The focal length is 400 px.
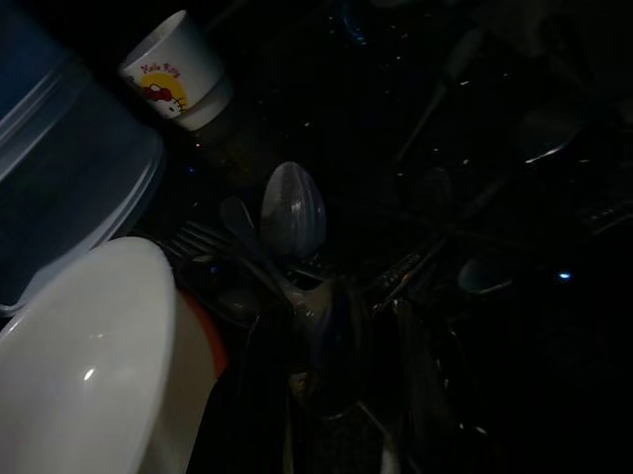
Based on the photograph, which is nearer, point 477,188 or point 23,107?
point 477,188

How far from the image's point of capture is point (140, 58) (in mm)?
344

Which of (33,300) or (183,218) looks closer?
(33,300)

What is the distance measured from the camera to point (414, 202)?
0.18 meters

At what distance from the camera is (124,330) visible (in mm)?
176

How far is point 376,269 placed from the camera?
0.14 m

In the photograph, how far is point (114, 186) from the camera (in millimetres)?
376

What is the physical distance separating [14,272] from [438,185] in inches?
14.51

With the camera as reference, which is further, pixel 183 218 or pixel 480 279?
pixel 183 218

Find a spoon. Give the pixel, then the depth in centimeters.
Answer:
(294, 209), 20.7 centimeters

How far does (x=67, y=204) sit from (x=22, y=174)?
7.9 centimetres

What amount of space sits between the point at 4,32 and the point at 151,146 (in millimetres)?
150

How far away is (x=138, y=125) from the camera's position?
0.43 m

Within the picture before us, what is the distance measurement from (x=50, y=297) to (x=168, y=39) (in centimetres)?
25.6

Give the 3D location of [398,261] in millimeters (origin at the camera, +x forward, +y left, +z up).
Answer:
(141, -27, -9)

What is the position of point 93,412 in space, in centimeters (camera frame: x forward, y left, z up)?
(17.2, 9.9, -7.6)

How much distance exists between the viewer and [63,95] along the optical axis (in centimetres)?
31.5

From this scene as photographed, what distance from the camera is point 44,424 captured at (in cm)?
17.4
